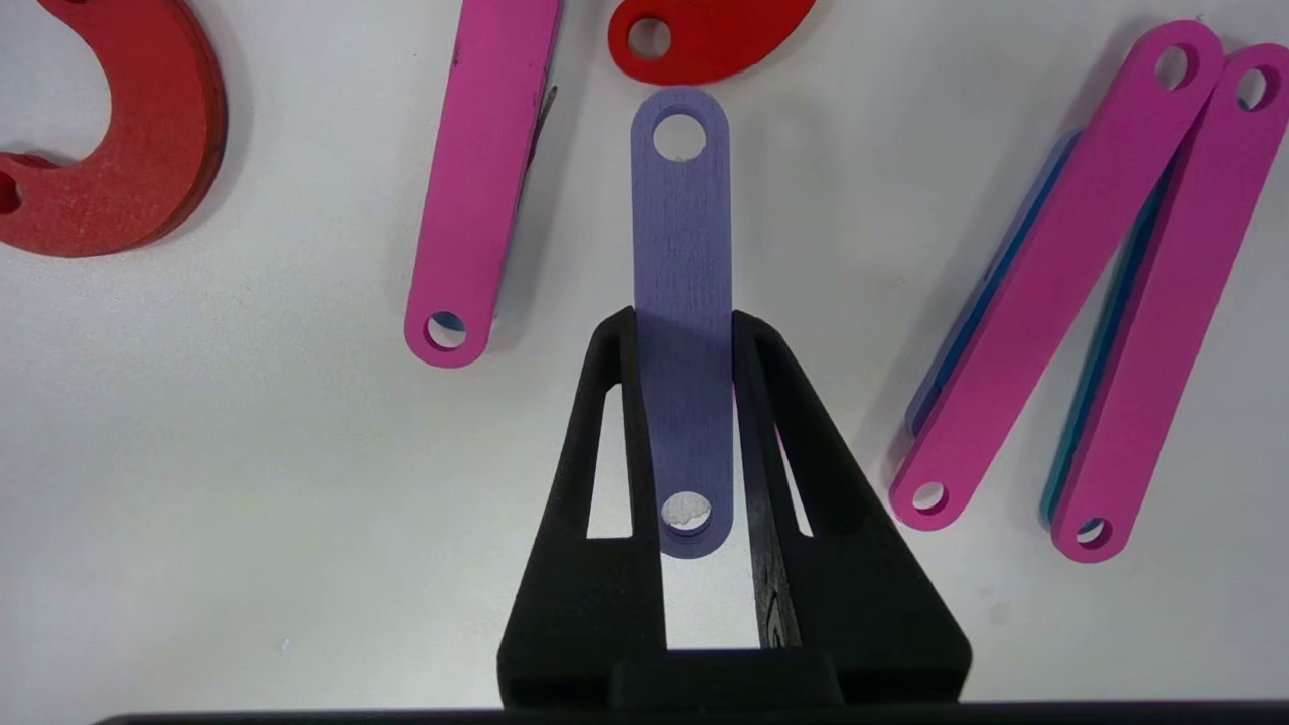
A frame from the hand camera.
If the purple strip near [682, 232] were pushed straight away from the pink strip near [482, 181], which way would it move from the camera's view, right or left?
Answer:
right
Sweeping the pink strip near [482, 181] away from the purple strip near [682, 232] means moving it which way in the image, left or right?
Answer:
left
